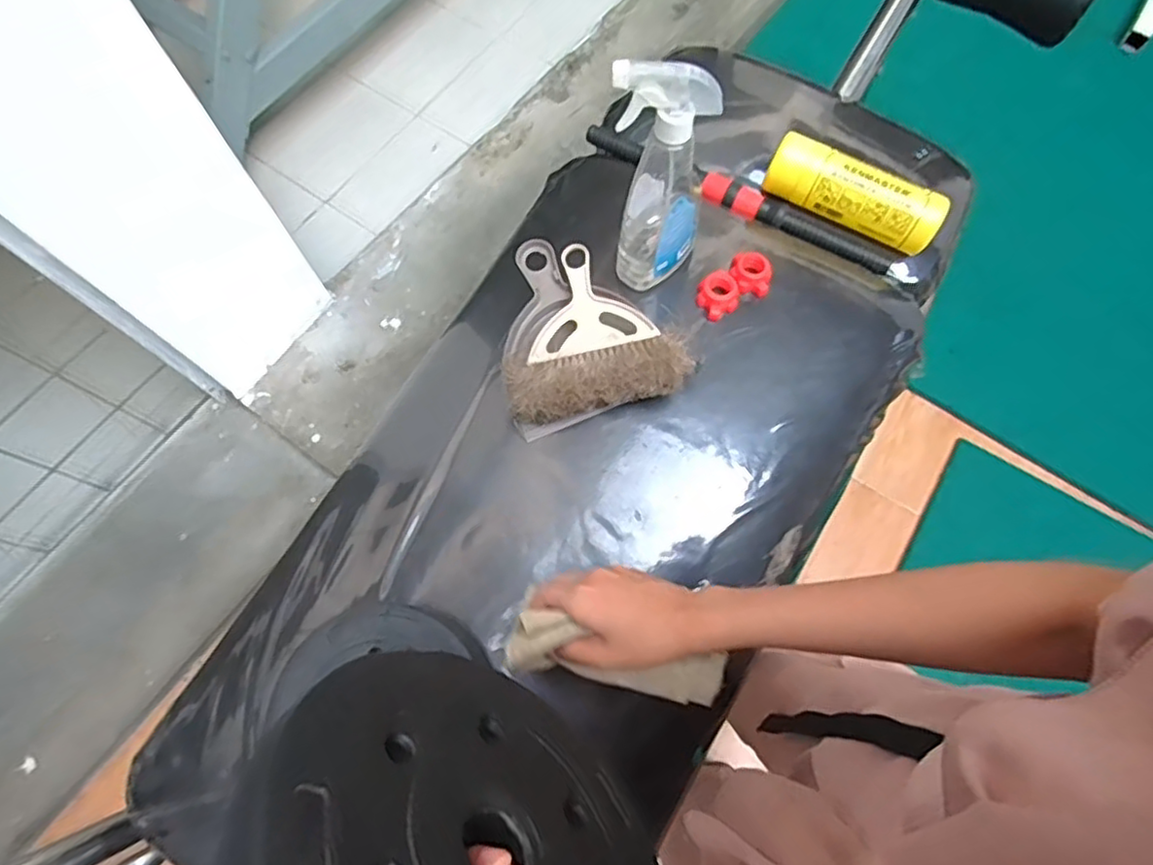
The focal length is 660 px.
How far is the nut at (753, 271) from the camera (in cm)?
69.0
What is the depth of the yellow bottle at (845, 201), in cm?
74.4
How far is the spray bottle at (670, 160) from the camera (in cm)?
60.4
